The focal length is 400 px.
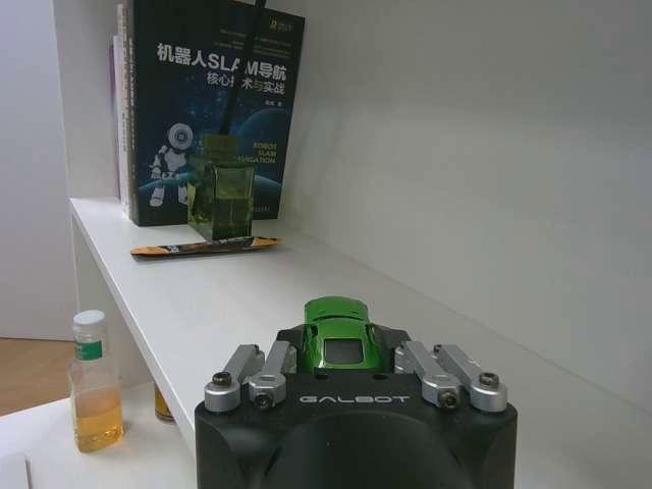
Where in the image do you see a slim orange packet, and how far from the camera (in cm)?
(205, 248), 40.6 cm

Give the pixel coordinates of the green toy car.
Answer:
[344,334]

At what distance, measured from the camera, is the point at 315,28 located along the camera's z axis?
461 millimetres

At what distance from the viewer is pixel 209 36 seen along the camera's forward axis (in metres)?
0.44

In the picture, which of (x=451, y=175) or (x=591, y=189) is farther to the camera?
(x=451, y=175)

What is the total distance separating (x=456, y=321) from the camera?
0.34 m

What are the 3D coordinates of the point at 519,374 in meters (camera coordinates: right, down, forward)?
(0.136, 0.087, 0.271)

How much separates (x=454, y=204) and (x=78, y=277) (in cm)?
55.5

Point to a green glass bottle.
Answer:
(220, 195)

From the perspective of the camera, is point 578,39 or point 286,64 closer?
point 578,39

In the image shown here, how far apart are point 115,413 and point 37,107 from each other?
1.62m

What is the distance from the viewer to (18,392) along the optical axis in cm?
163.1

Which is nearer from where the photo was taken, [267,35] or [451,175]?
[451,175]

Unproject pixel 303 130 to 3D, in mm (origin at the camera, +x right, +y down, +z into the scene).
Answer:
(-22, -149, 504)

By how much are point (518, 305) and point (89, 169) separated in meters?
0.57

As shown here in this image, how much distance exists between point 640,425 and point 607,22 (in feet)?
0.80

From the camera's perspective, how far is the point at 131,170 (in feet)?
1.51

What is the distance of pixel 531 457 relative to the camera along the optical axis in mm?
202

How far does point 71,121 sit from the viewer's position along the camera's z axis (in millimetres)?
533

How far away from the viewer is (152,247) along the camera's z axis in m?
0.40
